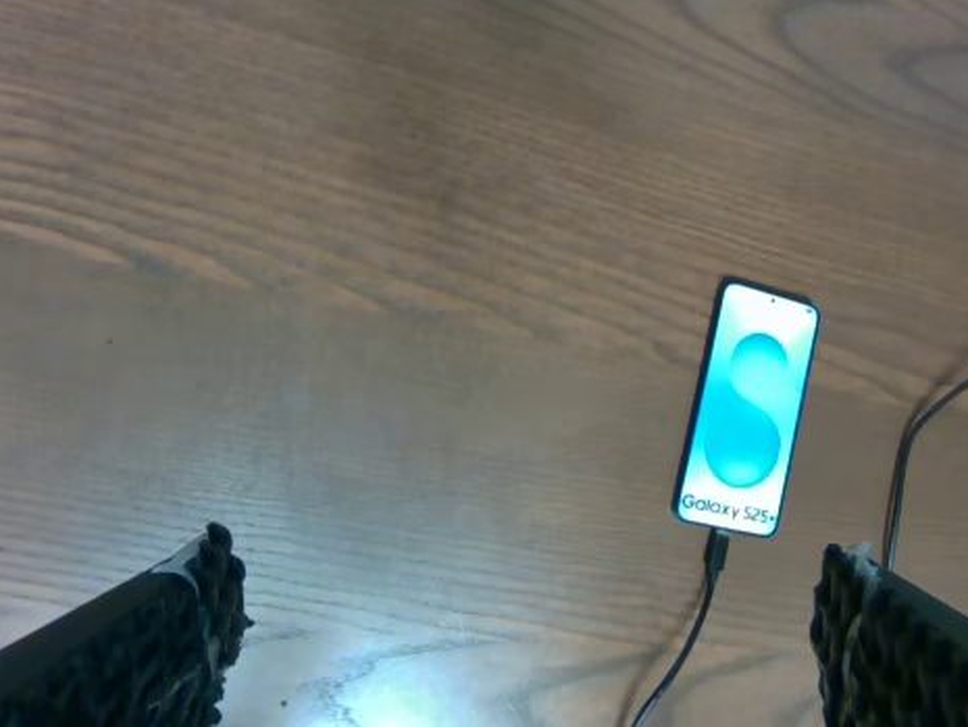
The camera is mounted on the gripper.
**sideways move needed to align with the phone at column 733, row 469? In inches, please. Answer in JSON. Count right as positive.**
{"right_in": 5}

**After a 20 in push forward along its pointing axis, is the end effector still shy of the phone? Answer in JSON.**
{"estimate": false}

